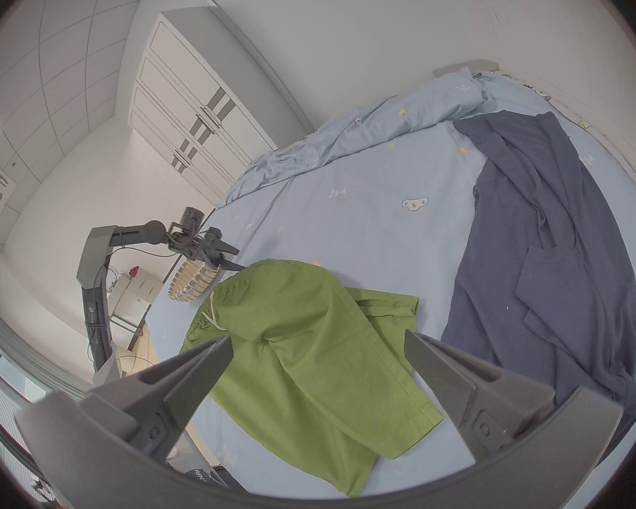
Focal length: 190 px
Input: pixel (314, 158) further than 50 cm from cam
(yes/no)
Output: Yes
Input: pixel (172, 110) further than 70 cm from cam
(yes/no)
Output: Yes
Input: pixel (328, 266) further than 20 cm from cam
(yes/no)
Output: Yes
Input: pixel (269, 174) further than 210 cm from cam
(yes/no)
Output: No
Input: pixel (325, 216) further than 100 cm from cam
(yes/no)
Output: No
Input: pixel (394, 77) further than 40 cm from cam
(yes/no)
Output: Yes
